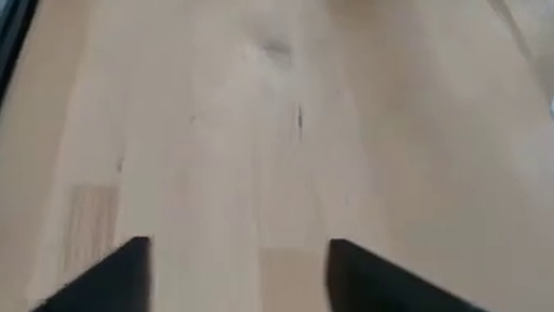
Q: Calculate the distance from the surface at [62, 177] to the surface at [30, 231]. Measure in cm. No need to be exact.
A: approx 5 centimetres
Q: Would you say the surface at [322, 87] is behind the surface at [62, 177], depth-wise, from the camera's view? (yes/no)
A: yes
Q: Given the surface at [339, 20] and the surface at [30, 231], return the one closer to the camera.
A: The surface at [30, 231] is closer to the camera.
Q: Give me the range from the camera to the surface at [373, 44]. Measure in cm. No need to be exact.
A: Its depth is about 53 centimetres.
Q: In the actual world, the surface at [339, 20] is how far from the surface at [373, 44] in cm? No need to be exact.
A: About 4 centimetres, straight-line.
